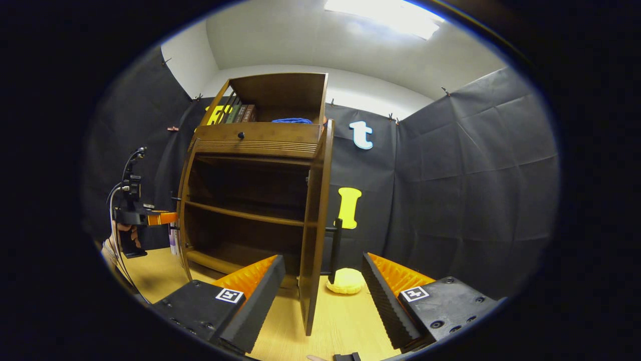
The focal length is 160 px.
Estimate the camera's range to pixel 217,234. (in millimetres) About 780 millimetres from the camera.
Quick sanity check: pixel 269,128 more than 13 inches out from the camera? Yep
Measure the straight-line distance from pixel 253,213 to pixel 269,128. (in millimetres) Just about 372 millimetres.
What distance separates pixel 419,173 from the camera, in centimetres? Depth: 94.4 centimetres.
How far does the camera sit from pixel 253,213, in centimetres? 56.6 centimetres.
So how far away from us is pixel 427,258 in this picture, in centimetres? Pixel 427,258 sits about 68.9 centimetres away.
